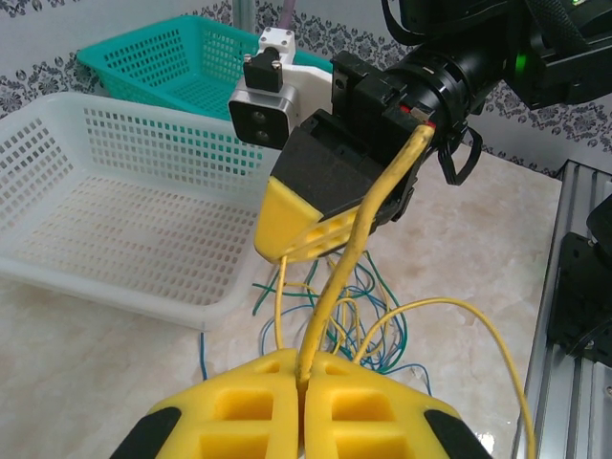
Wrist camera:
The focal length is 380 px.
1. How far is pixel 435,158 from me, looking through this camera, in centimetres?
64.7cm
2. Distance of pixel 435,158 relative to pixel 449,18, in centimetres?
47.3cm
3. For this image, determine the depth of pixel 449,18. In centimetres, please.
20.0cm
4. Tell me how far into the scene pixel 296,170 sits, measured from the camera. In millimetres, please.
189mm
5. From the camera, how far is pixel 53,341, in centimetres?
37.4cm
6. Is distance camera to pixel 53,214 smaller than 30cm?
no
